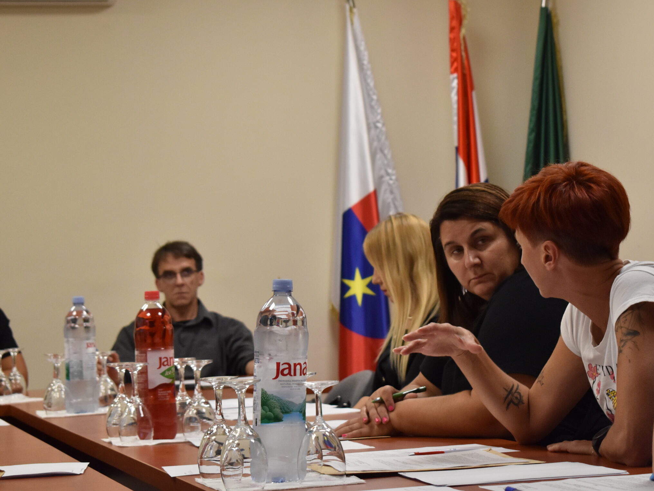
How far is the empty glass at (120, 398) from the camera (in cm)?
421.5
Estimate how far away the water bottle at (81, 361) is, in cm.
524.5
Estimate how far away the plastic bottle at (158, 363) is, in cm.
411.1
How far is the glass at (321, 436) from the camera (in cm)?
291.7
